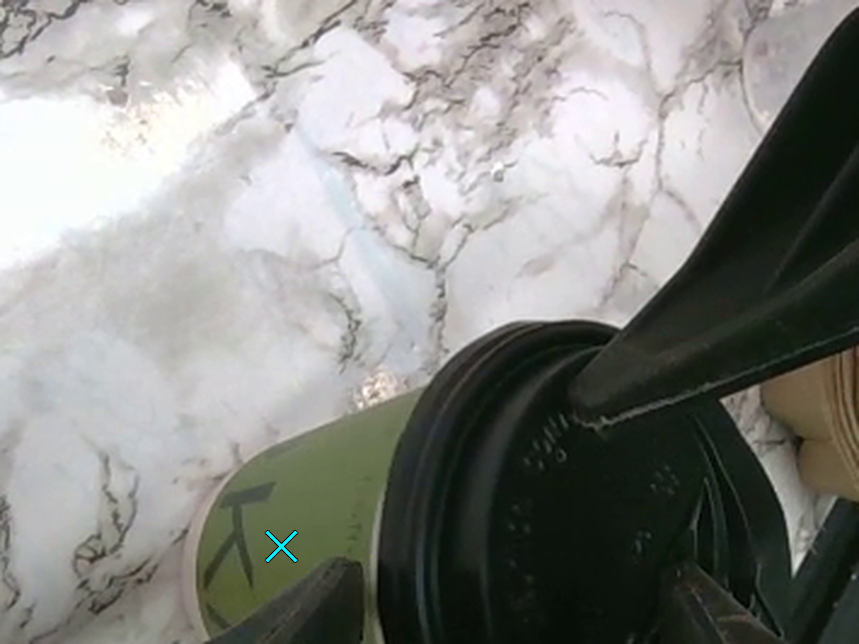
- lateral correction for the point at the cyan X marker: left by 5 cm
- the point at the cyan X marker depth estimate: 19 cm
